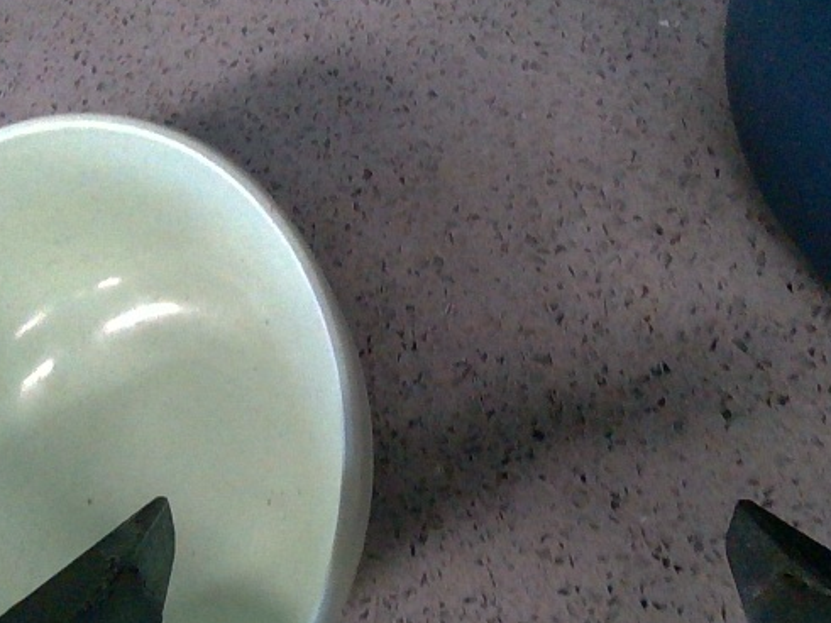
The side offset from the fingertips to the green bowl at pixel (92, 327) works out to 7.8 cm to the left.
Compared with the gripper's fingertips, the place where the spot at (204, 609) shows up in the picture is lower.
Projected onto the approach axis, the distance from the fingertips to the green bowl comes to 6.9 cm.
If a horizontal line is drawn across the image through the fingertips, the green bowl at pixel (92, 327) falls above it.
